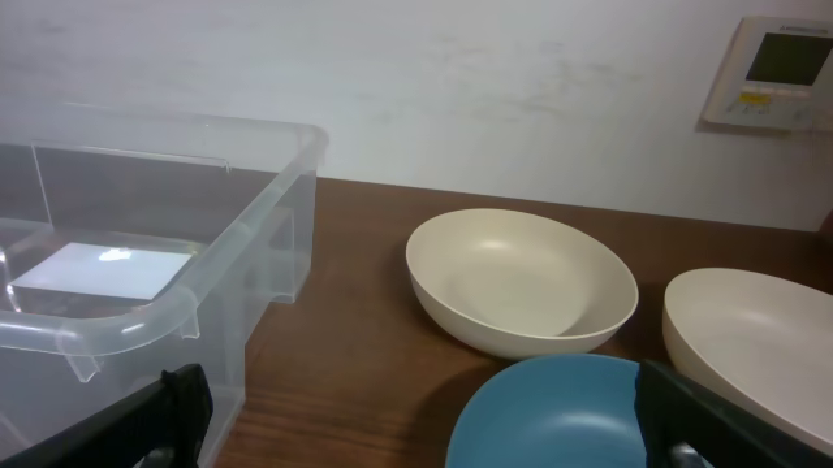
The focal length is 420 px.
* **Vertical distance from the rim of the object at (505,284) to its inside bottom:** 48 mm
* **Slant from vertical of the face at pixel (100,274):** 90 degrees
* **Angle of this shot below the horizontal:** 30 degrees
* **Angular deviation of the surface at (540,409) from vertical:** 27 degrees
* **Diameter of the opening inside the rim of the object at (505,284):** 188 mm
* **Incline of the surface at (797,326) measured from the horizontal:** 52 degrees
